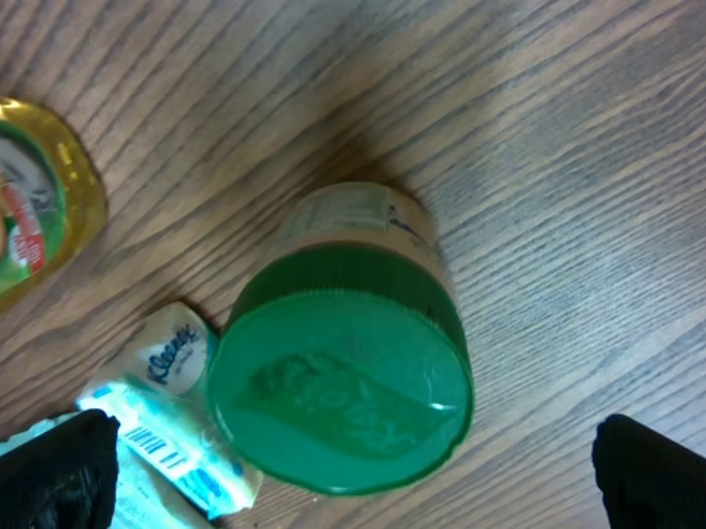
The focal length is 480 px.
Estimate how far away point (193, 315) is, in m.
0.198
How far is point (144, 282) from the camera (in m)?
0.200
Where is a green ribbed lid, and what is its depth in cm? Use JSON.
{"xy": [340, 384], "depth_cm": 11.4}
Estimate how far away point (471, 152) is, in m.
0.171
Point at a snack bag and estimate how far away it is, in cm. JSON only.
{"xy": [0, 188], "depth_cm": 13.7}
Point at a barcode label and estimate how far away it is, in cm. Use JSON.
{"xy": [155, 447], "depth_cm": 17.4}
